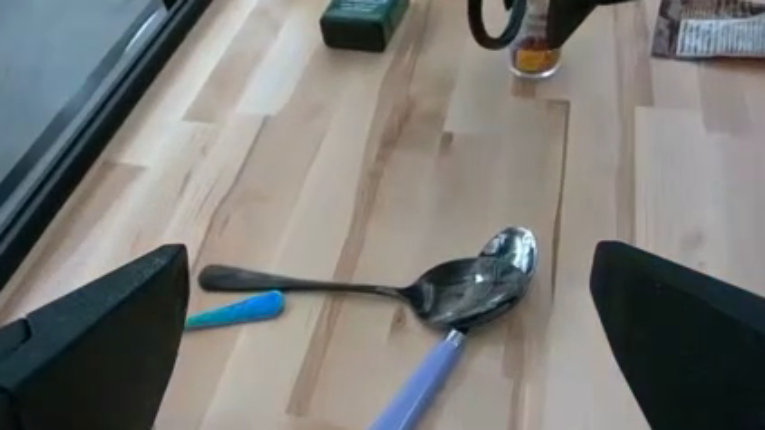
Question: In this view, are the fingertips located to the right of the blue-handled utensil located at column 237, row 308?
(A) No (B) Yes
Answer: B

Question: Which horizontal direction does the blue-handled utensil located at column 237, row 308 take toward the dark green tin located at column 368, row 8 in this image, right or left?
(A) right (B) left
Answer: A

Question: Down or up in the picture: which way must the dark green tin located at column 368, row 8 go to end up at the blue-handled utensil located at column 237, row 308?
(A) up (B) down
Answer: B

